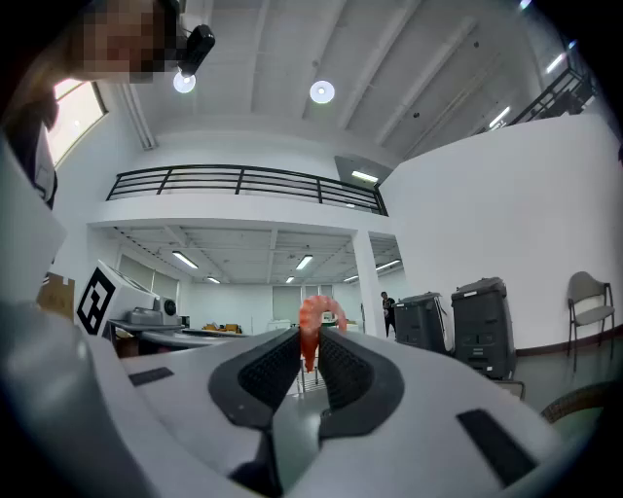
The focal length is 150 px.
Input: Find an orange shrimp and give the pixel.
Output: <314, 327>
Input: What's the straight distance from the surface at <423, 222> over to the surface at <252, 275> (metres)?
Output: approx. 5.28 meters
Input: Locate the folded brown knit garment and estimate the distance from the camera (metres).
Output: not in the image
Input: Between the surface at <224, 219> and the surface at <194, 157>, what's the distance (metres)?
Output: approx. 2.08 meters
